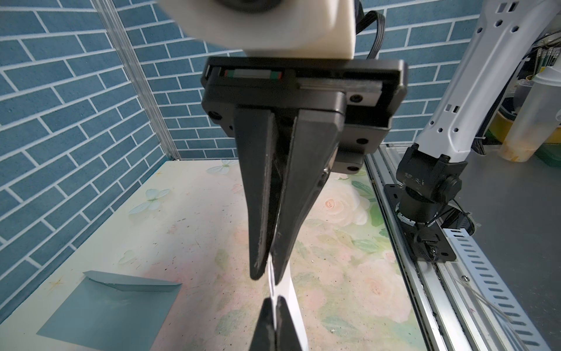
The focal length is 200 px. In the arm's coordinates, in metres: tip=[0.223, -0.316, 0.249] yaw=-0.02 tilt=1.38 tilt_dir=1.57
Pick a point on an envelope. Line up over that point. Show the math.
Envelope: at (112, 315)
Where the gripper would land: below the picture
Error right in the picture ≈ -0.313 m
Error up in the picture ≈ 0.112 m
Picture right, in the arm's axes = (cos(yaw), sin(yaw)) = (cos(-0.02), sin(-0.02)) = (1.000, -0.020)
Picture up, in the arm's axes = (-sin(yaw), cos(yaw)) = (0.020, 1.000)
Move = error right * picture right + error up * picture up = -0.313 * (1.000, -0.020) + 0.112 * (0.020, 1.000) = (-0.311, 0.118) m
New position = tip + move = (0.223, -0.316) + (-0.311, 0.118) = (-0.088, -0.198) m
Distance to move = sqrt((-0.311)^2 + 0.118^2) = 0.333 m
Lined up to begin with (within 0.02 m)? 0.333 >= 0.02, so no
